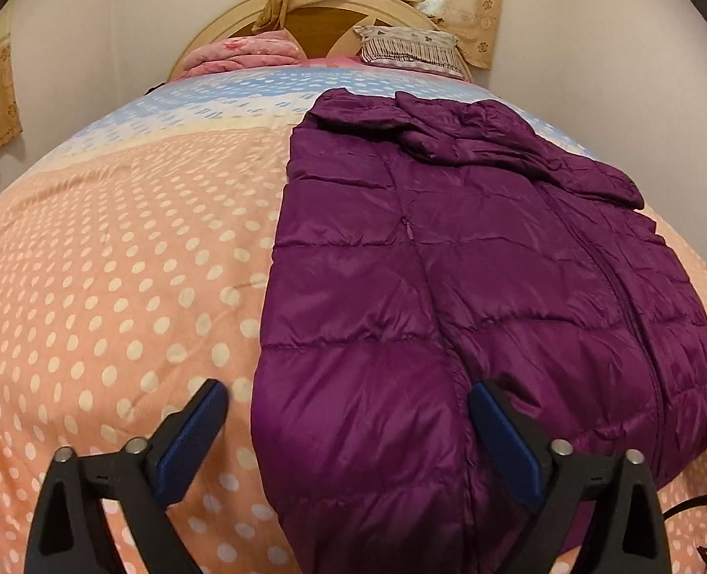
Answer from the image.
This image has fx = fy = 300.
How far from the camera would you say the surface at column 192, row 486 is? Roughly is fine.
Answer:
8cm
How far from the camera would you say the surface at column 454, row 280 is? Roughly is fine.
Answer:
15cm
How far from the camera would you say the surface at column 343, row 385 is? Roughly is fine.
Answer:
10cm
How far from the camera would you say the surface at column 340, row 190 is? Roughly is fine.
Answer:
19cm
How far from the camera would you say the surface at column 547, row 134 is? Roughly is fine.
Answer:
58cm
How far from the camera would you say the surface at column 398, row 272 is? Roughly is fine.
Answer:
14cm
